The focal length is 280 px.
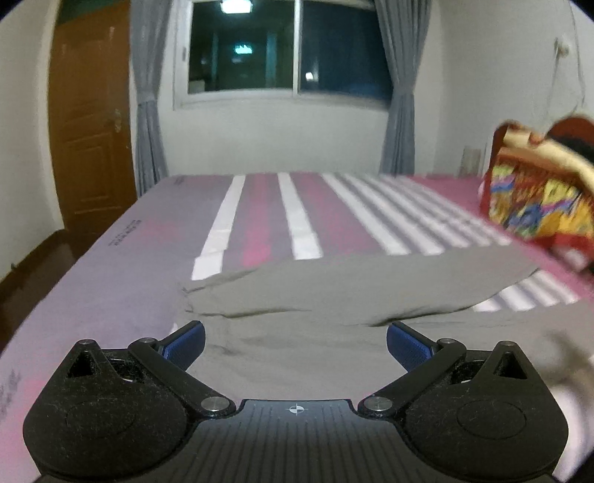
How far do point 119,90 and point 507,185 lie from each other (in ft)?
7.551

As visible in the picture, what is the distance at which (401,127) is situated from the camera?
181.1cm

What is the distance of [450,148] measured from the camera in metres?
1.826

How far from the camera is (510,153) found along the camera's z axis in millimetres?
786

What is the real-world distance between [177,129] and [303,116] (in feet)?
2.899

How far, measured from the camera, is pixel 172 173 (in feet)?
5.833

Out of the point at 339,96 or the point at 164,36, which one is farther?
the point at 339,96

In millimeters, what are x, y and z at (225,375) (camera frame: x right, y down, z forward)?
(-80, 131, 279)

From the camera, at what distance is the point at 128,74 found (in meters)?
1.335

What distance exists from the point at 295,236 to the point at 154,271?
32.2cm

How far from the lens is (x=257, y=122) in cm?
173.8

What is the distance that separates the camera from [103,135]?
1.494m

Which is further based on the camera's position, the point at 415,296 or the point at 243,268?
the point at 243,268

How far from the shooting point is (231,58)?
153.2 cm

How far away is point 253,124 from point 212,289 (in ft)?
5.377

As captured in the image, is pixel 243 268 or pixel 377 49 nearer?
pixel 243 268

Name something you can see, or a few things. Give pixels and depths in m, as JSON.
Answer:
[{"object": "pants", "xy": [334, 297], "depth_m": 0.412}]

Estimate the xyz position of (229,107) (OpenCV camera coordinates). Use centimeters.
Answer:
(-46.4, -101.2, 165.9)
